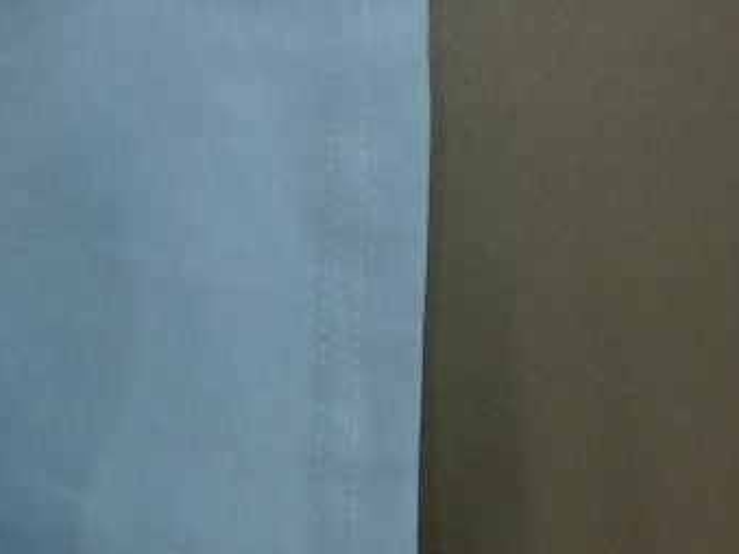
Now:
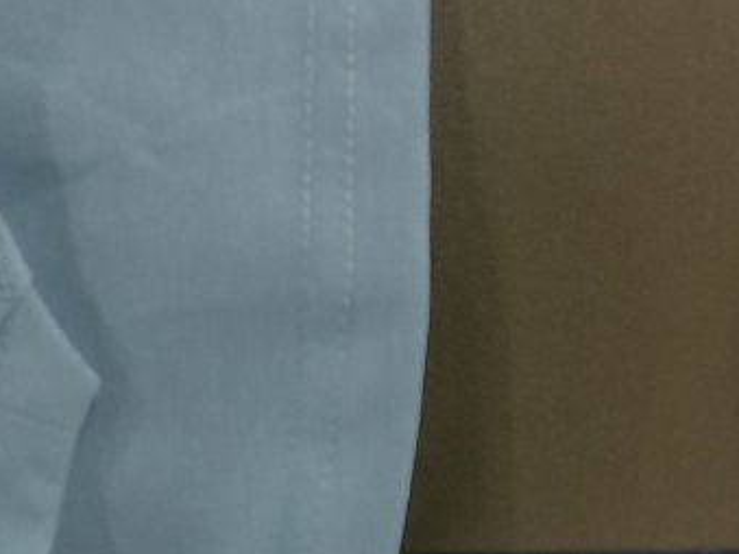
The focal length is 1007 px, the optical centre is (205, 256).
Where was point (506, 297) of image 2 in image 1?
out of view
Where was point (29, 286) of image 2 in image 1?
out of view
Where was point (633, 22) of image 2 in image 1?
[596, 462]
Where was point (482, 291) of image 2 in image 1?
out of view
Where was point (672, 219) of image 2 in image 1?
out of view
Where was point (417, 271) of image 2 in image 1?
out of view
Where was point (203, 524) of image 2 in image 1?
out of view
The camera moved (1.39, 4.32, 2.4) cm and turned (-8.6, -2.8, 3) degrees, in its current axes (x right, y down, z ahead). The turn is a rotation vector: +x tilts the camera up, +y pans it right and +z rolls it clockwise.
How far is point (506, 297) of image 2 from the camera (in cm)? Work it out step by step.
In image 1: out of view, so can't triangulate
Depth ≈ 15.9 cm
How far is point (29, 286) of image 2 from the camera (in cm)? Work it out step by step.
In image 1: out of view, so can't triangulate
Depth ≈ 15.3 cm
